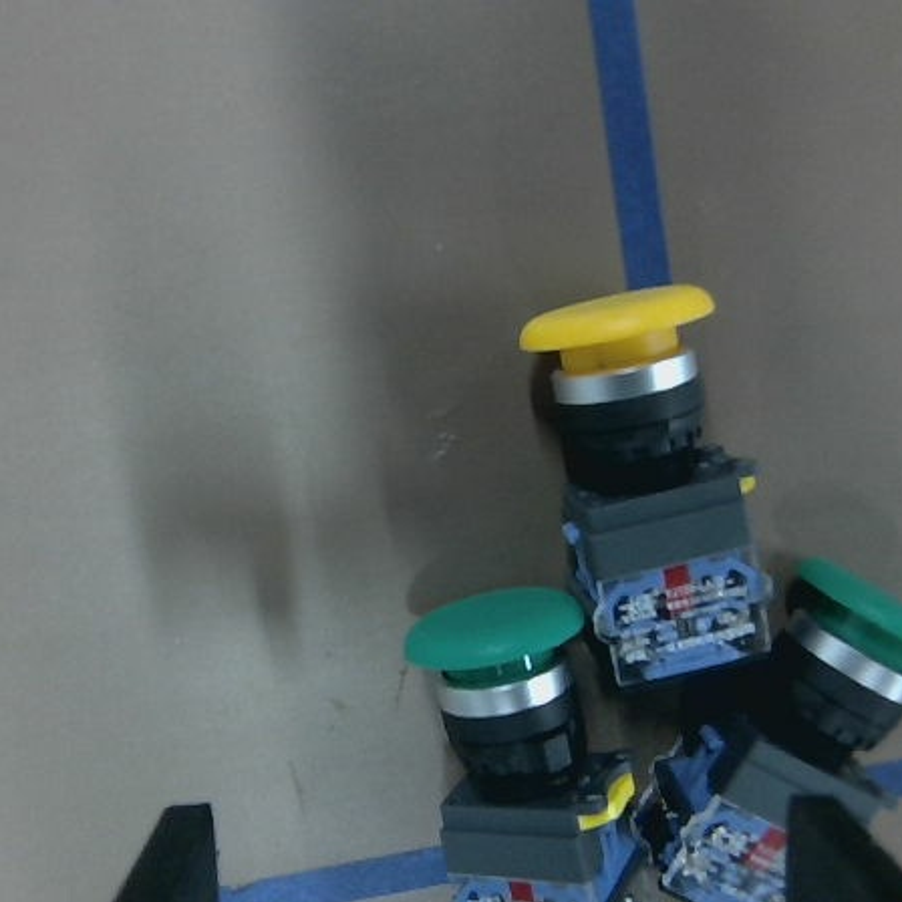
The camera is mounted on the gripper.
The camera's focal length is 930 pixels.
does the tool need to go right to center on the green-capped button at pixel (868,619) Yep.
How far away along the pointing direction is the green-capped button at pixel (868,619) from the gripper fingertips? Approximately 31 mm.
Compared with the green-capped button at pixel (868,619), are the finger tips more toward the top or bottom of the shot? Bottom.
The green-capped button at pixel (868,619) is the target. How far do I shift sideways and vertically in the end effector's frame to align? Right 77 mm, up 28 mm.
